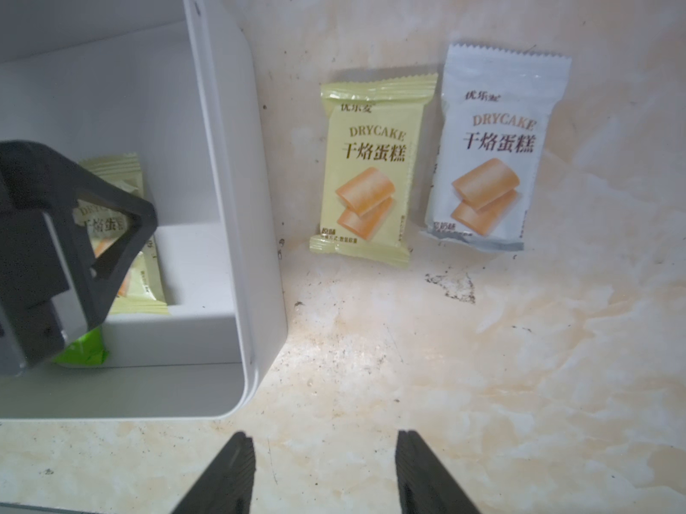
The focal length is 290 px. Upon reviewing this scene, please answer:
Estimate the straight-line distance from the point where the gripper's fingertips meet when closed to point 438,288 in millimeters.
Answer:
102

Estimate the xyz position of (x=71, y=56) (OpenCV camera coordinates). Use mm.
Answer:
(-153, -106, 158)

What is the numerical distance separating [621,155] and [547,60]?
0.057m

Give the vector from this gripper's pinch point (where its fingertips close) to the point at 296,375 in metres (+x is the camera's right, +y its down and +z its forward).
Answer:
(-0.026, 0.017, 0.090)

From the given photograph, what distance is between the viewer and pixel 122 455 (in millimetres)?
204

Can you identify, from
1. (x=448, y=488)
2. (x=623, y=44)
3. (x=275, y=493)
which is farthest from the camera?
(x=275, y=493)

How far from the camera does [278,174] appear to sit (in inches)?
6.42

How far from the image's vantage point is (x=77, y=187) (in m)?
0.099

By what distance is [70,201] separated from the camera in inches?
3.72

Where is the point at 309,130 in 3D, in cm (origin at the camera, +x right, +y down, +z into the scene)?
(-1.8, -6.4, 15.8)

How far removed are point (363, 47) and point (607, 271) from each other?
166 mm

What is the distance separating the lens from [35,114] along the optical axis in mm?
162

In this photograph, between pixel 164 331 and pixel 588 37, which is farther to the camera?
pixel 164 331

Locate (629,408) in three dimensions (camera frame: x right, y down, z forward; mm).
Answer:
(162, 80, 170)

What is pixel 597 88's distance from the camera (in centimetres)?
14.7

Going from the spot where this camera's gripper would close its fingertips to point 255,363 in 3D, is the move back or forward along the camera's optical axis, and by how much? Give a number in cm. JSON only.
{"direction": "forward", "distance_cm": 3.1}

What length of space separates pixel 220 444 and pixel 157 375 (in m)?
0.067

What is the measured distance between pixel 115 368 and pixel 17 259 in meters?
0.140

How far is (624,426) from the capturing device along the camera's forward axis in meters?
0.172

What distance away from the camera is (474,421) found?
179 millimetres

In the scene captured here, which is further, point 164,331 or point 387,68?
point 164,331

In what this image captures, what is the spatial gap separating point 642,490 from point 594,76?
220mm

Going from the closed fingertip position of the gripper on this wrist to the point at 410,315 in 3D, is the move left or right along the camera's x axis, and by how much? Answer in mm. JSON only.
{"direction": "right", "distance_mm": 44}

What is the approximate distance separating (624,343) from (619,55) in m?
0.135

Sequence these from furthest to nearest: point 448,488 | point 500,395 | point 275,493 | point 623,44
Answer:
1. point 275,493
2. point 500,395
3. point 623,44
4. point 448,488

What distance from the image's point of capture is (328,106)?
14.4cm

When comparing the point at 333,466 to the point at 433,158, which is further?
the point at 333,466
